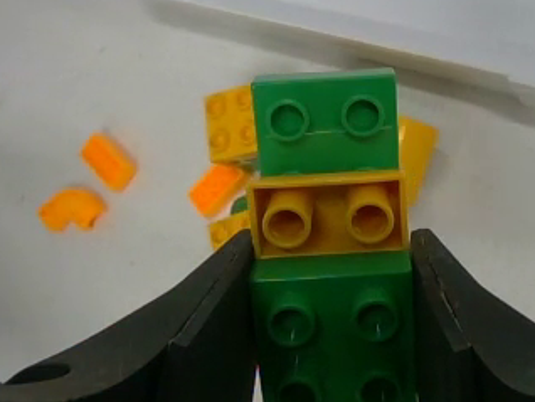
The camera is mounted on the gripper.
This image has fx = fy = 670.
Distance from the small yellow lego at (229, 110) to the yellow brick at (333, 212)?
approximately 180 millimetres

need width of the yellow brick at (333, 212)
approximately 16 millimetres

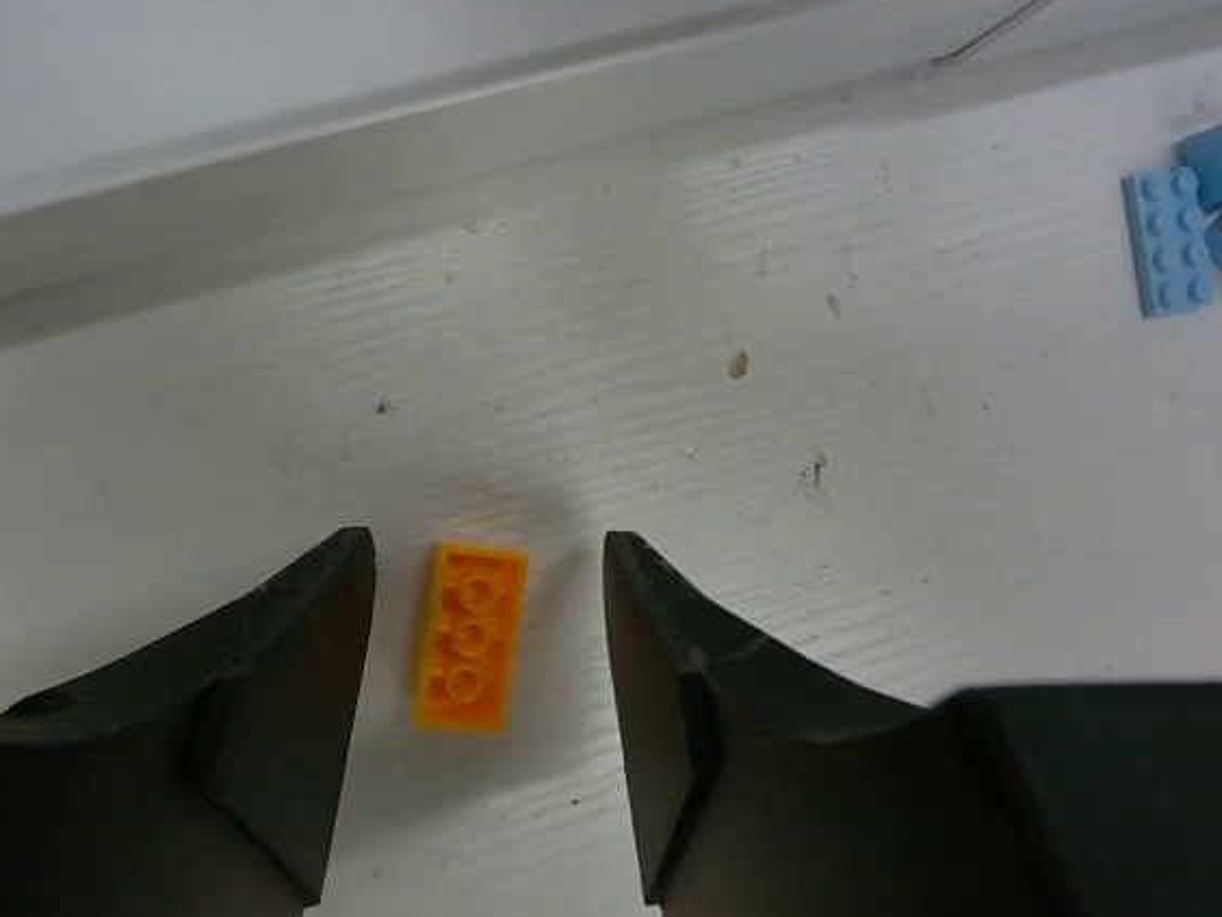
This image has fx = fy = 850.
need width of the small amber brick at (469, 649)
approximately 17 millimetres

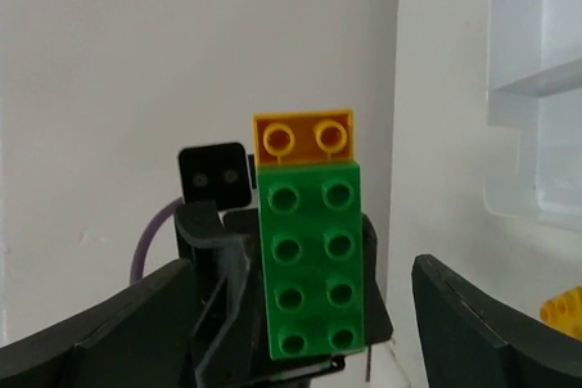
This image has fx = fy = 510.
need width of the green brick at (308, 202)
approximately 27 millimetres

